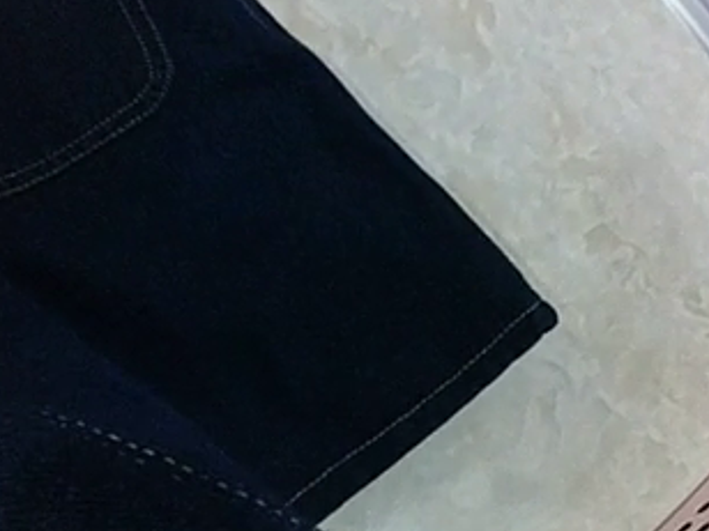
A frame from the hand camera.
Query: Of the point at 652,497 and the point at 24,293, which sits deeper in the scene?
Result: Comparing the point at 24,293 and the point at 652,497, the more distant object is the point at 652,497.
Query: Of the point at 390,88 and the point at 183,219, which sits deeper in the scene?
Result: Comparing the point at 183,219 and the point at 390,88, the more distant object is the point at 390,88.
Query: Of the point at 346,283 and the point at 486,10, which sits deeper in the scene?
Result: Comparing the point at 486,10 and the point at 346,283, the more distant object is the point at 486,10.
Query: In three-dimensional space, how far apart are the point at 183,219 and the point at 390,88 in mm? No need to be exact.
Result: The distance separating the point at 183,219 and the point at 390,88 is roughly 117 mm.
Query: How far away does the point at 595,54 sit from the point where this was shot in mm? No need to be exact.
Result: The point at 595,54 sits 396 mm from the camera.
